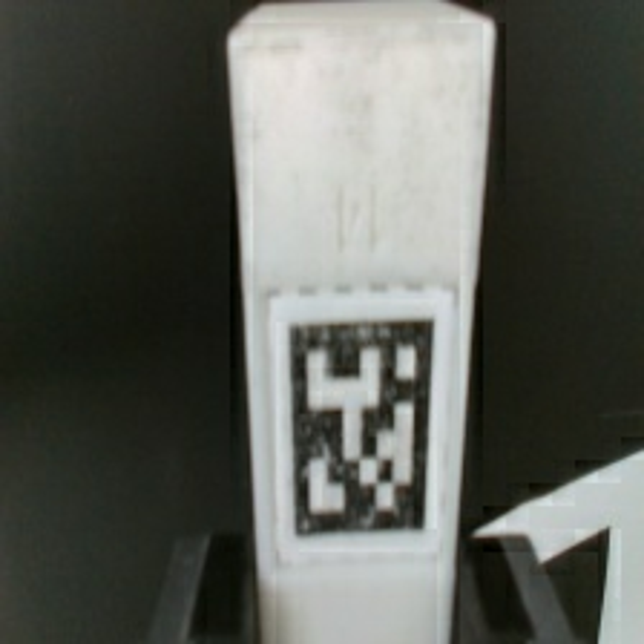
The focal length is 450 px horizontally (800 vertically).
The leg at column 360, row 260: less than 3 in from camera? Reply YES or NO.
YES
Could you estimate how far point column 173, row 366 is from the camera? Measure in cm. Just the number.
8.9
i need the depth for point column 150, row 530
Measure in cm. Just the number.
9.7
